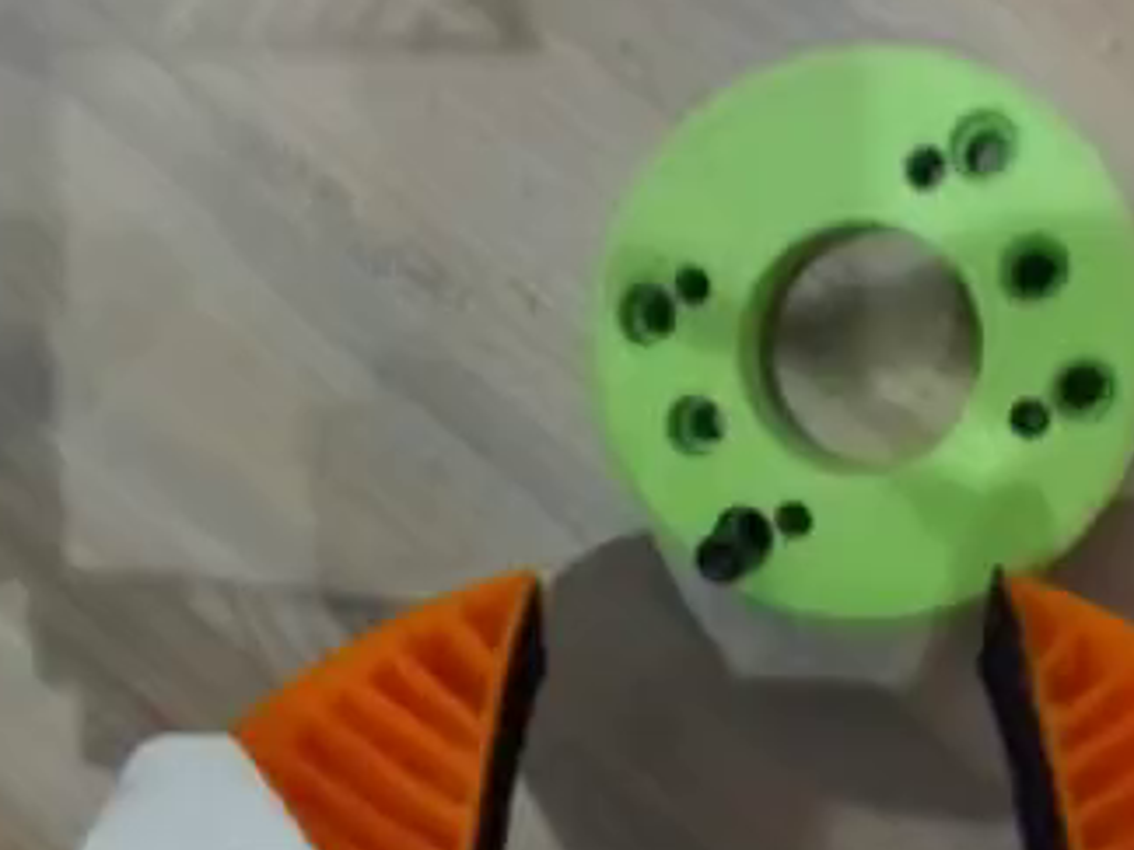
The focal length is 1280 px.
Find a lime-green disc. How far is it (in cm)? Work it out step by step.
Pixel: (859, 138)
Endpoints: (876, 47), (876, 617)
Size in pixels = 617 - 47 = 570 px
Physical size ≈ 8.6 cm
Distance from the camera = focal length · physical size / size in pixels = 1280 · 8.6 / 570 = 19.3 cm
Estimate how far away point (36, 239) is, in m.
0.247
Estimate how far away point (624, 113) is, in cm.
21.8
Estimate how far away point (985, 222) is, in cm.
19.0
